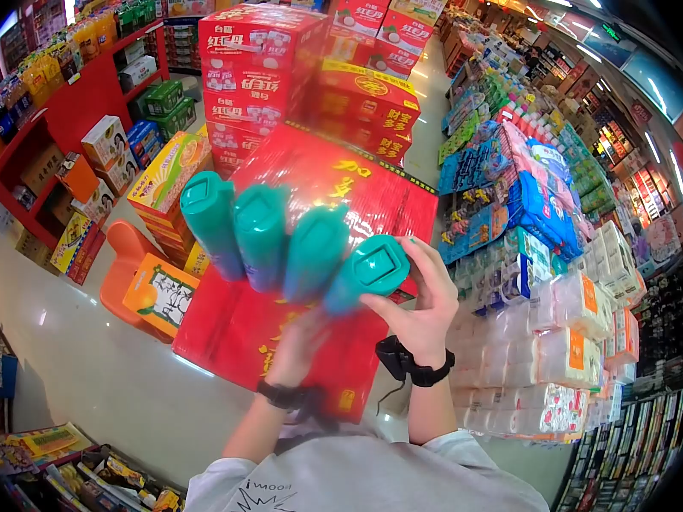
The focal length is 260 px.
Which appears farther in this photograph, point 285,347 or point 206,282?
point 206,282

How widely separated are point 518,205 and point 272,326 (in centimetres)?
133.0

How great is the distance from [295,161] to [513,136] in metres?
1.69

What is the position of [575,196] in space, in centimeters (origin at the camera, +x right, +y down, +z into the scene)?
(161.6, -40.4, 122.3)

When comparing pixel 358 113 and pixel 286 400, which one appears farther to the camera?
pixel 358 113

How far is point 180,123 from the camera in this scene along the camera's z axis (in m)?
1.60

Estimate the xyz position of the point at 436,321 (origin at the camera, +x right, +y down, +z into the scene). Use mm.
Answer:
(98, 67, 253)

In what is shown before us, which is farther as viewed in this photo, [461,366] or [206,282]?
[461,366]

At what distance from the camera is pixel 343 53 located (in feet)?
3.33

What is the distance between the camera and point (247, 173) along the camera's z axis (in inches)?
18.35

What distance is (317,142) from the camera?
524 millimetres

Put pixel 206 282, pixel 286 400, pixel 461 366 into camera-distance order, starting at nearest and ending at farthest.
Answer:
pixel 286 400 → pixel 206 282 → pixel 461 366

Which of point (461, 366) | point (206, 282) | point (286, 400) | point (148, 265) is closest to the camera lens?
point (286, 400)

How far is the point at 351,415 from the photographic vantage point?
44.5 centimetres

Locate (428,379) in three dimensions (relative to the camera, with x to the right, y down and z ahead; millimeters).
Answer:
(109, 153, 287)

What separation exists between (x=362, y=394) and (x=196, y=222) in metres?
0.44

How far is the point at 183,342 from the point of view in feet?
1.38

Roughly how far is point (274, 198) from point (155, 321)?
0.60 meters

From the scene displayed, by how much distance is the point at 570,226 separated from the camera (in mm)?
1100

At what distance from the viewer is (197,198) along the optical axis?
0.824 feet

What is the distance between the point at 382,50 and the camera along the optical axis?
113.6cm

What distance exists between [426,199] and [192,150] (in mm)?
802

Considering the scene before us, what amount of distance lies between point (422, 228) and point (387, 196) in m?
0.10
